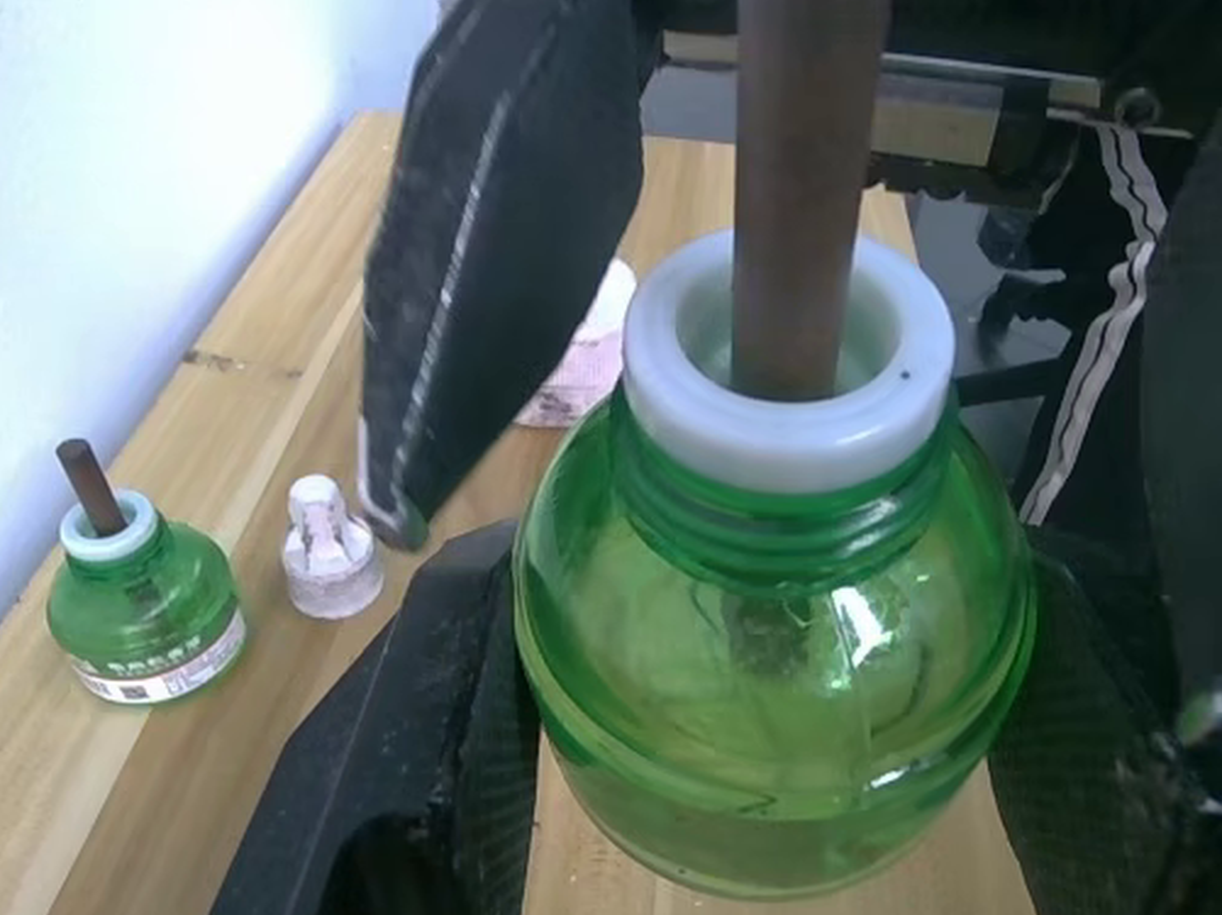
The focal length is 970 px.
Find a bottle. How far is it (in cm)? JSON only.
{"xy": [776, 599], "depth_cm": 6.4}
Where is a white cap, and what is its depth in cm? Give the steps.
Location: (330, 552)
Opposite edges: (314, 477), (342, 616)
Apparent size = sqrt((342 - 314)^2 + (616 - 477)^2) = 142 px
Actual size ≈ 4.1 cm
Distance from the camera = focal length * actual size / apparent size = 970 * 4.1 / 142 = 28.0 cm
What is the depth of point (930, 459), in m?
0.064
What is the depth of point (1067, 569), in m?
0.073
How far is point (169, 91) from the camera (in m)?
0.344
